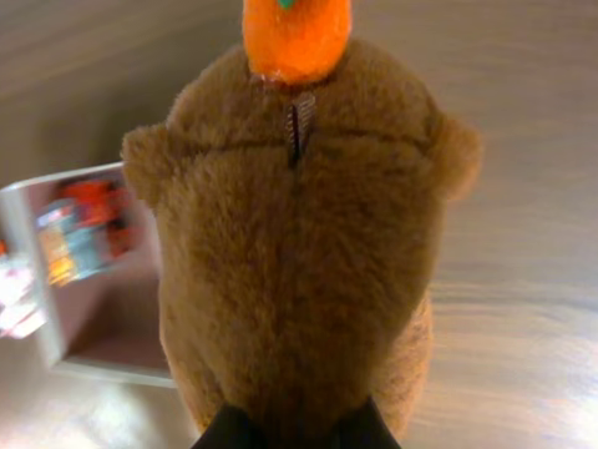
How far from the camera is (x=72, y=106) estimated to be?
46.3 centimetres

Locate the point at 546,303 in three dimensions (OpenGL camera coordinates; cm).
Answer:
(18.0, -5.8, -30.0)

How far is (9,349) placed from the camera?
0.635 m

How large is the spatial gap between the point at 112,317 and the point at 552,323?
1.431 ft

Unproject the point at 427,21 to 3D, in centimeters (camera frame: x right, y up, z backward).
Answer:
(9.3, 14.7, -29.4)

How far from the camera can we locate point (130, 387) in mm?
524

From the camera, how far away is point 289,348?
66mm

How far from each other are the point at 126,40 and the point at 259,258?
0.430m

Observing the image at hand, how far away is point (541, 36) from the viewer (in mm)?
269

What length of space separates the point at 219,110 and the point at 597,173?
0.939 feet

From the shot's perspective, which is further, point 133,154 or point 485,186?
point 485,186

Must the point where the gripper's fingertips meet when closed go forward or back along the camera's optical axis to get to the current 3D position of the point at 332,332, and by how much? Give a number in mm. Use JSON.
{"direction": "back", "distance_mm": 29}

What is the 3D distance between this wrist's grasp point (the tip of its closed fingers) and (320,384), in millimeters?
32

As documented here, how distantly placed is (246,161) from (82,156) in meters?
0.475

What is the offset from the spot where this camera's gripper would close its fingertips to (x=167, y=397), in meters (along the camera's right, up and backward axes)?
(-0.160, -0.181, -0.402)

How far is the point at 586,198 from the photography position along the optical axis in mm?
277

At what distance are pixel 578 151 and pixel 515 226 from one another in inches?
2.47

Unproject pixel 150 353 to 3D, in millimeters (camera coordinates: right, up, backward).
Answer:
(-151, -131, -404)

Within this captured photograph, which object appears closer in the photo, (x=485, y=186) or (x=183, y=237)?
(x=183, y=237)

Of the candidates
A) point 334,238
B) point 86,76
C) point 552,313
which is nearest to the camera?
point 334,238

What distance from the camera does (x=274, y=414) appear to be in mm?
65

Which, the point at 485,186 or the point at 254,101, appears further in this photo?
the point at 485,186

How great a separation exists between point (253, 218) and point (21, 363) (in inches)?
29.31

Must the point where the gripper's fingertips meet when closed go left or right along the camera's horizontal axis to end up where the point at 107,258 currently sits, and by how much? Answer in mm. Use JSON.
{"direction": "left", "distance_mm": 197}

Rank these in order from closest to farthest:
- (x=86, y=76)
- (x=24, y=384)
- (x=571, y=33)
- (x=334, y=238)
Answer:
1. (x=334, y=238)
2. (x=571, y=33)
3. (x=86, y=76)
4. (x=24, y=384)

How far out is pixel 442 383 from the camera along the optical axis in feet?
1.132

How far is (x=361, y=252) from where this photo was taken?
0.069 meters
